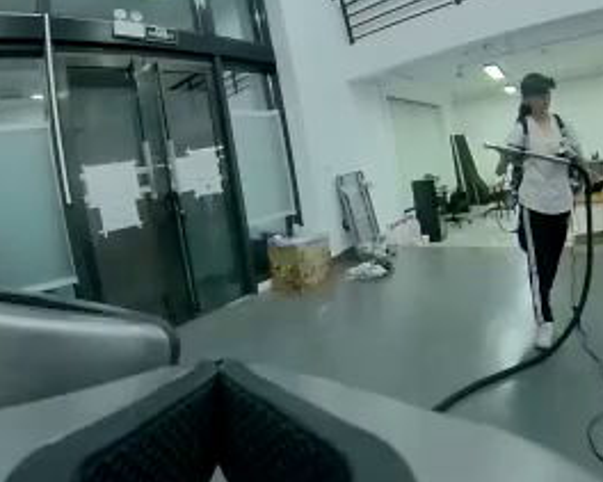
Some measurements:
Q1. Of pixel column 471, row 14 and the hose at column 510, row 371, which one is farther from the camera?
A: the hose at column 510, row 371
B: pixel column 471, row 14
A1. B

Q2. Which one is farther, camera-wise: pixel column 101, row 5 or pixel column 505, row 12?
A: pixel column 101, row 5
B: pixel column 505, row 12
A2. B

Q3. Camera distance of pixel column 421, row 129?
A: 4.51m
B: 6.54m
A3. B

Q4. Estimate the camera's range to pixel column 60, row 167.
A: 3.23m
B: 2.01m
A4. B

